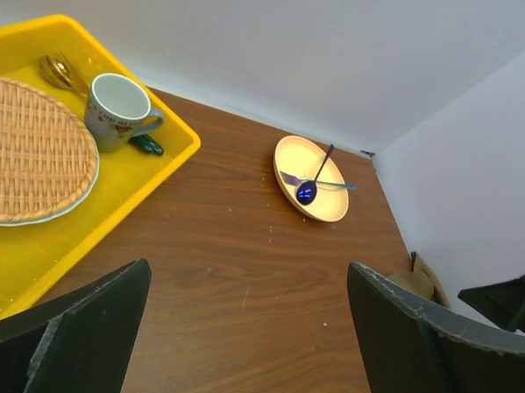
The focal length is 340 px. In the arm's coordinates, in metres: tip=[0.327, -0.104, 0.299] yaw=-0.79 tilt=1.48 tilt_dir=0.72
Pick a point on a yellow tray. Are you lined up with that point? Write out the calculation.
Yellow tray: at (25, 258)
Where the gripper would land, going straight down: (92, 373)
Gap right in the picture ~ -0.092 m
Gap up in the picture ~ 0.097 m
Picture right, in the arm's axes = (cos(yaw), sin(yaw)) = (cos(-0.79), sin(-0.79)) = (0.704, -0.710)
Picture up, in the arm's axes = (-sin(yaw), cos(yaw)) = (0.710, 0.704)
Move = gap right * picture right + gap up * picture up = -0.092 * (0.704, -0.710) + 0.097 * (0.710, 0.704) = (0.004, 0.134) m
Target = tip + move = (0.327, -0.104) + (0.004, 0.134) = (0.331, 0.030) m
Distance to move = sqrt(0.004**2 + 0.134**2) = 0.134 m
Lined up (within 0.02 m)? 0.134 >= 0.02, so no
